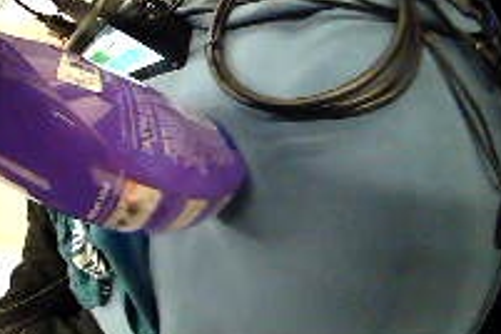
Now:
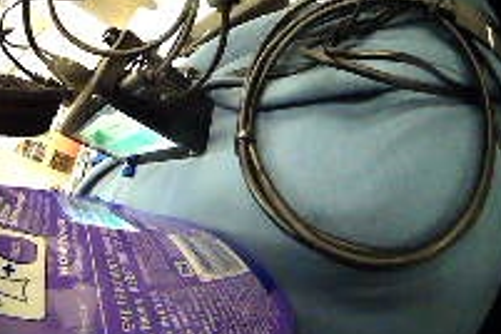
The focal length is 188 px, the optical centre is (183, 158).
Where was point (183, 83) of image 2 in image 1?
[166, 8]
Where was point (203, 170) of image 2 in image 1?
[184, 77]
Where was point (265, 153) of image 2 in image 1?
[229, 57]
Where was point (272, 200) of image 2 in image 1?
[230, 81]
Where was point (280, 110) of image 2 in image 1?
[243, 28]
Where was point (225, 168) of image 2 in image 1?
[200, 71]
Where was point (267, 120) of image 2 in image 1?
[232, 35]
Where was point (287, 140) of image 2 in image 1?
[245, 45]
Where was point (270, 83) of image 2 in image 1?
[236, 8]
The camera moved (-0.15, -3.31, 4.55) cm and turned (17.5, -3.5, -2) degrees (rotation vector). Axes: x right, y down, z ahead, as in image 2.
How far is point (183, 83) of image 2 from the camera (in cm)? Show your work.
Match in image 1: (166, 8)
Lens distortion: too large to triangulate
Estimated depth ≈ 14.5 cm
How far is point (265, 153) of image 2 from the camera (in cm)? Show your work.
Match in image 1: (229, 57)
Lens distortion: too large to triangulate
Estimated depth ≈ 11.2 cm
